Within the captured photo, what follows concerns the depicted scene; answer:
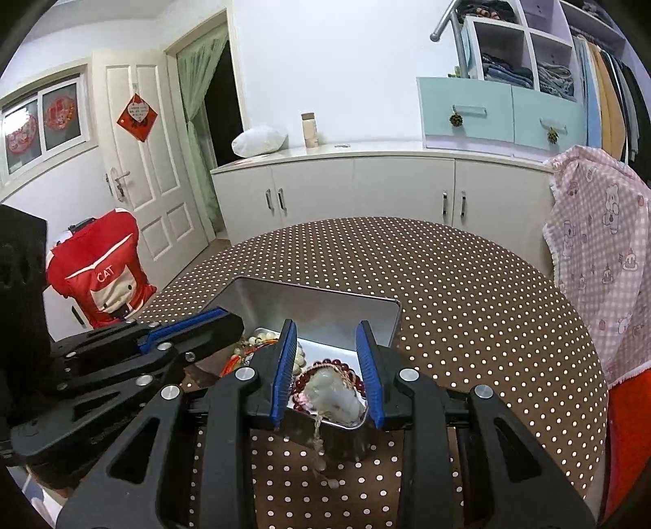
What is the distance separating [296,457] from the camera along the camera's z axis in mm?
133

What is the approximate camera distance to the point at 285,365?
0.088 m

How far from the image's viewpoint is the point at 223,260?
1.271ft

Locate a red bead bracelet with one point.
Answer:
[325,361]

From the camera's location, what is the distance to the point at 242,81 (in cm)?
125.6

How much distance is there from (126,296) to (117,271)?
0.100m

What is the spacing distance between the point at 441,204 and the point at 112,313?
4.236 ft

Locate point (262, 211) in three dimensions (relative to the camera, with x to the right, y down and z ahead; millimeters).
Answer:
(-298, -260, 1159)

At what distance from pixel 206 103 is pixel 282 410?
2652 mm

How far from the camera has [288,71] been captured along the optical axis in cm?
113.5

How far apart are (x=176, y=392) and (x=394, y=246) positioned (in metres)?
0.329

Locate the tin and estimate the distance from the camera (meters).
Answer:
[325, 301], 0.184 meters

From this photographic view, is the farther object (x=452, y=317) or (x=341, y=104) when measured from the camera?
(x=341, y=104)

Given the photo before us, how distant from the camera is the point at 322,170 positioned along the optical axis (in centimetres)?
94.0

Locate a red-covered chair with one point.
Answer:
(101, 280)

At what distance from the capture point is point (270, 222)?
1.175 m

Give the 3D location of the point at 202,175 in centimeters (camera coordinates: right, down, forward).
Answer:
(-113.9, -83.8, 203.6)

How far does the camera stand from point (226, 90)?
5.490 ft

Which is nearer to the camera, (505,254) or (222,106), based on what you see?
(505,254)

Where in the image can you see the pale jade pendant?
[334, 392]

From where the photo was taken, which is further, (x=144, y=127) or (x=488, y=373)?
(x=144, y=127)
